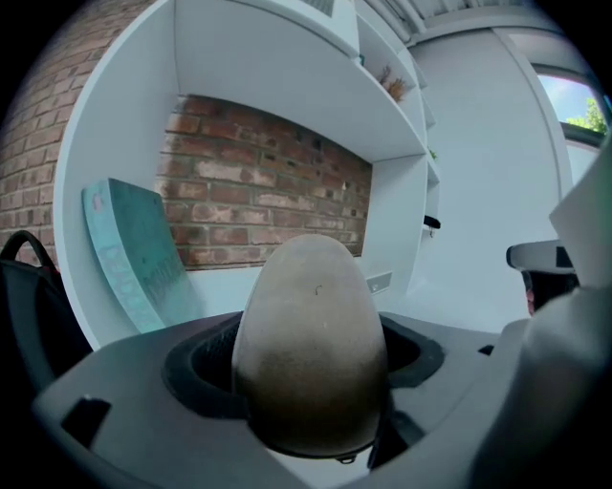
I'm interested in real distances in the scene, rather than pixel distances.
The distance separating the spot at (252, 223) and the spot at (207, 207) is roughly 13.4 cm.
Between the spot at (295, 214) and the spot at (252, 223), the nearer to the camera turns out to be the spot at (252, 223).
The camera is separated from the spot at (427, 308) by 35.0 cm.
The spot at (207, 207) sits 32.6 cm from the camera.
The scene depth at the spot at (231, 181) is 34.7 cm.
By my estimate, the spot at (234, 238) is 38.5 cm from the camera.
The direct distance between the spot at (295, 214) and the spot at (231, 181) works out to 22.2 cm.
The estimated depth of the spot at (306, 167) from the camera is 46.8 cm.
